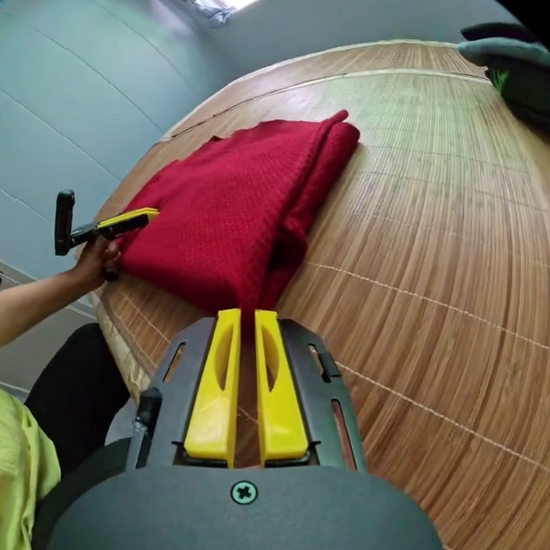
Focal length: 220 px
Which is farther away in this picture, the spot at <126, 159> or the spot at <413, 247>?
the spot at <126, 159>

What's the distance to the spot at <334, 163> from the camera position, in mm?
275 millimeters

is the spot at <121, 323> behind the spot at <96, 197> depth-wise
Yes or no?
no

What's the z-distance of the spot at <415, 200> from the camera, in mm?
222 millimeters

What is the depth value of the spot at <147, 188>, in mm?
621 millimeters

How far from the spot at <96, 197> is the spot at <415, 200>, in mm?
2190 millimeters

